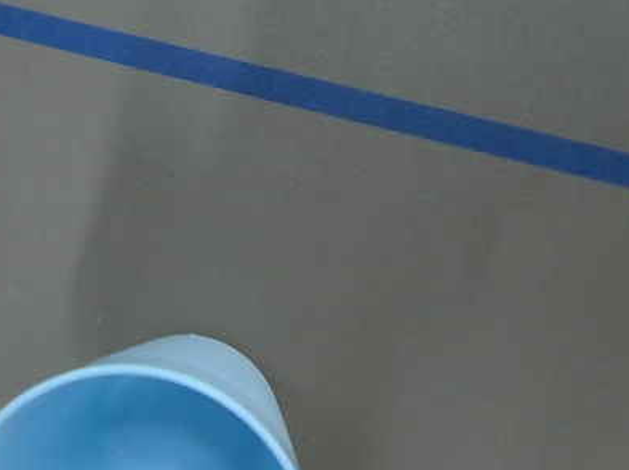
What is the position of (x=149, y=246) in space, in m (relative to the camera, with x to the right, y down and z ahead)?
(-0.051, 0.004, 0.225)

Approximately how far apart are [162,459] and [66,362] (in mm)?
42

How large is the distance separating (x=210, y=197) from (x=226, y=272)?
0.024m

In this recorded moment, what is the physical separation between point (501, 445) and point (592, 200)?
77 mm

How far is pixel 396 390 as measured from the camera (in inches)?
9.06

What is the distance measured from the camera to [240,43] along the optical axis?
0.221 meters

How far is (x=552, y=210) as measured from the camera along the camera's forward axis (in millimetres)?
227

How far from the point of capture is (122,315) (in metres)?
0.227

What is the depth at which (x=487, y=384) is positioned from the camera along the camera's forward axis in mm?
230

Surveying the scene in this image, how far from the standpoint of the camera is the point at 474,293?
0.748ft

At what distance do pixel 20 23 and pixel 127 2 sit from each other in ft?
0.114

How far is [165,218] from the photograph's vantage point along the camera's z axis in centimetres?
22.5

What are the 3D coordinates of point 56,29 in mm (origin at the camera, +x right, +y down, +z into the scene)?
(-80, -64, 219)

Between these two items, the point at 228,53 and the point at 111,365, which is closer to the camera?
the point at 111,365

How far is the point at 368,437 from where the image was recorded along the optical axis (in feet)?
0.758

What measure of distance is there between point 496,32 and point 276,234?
0.293 feet

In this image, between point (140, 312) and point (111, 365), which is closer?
point (111, 365)

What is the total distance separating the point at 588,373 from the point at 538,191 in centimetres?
5.6

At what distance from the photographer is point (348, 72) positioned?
0.222 metres

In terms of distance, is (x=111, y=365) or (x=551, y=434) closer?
(x=111, y=365)

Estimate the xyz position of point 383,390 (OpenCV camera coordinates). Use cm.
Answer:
(2.0, 4.7, 23.0)
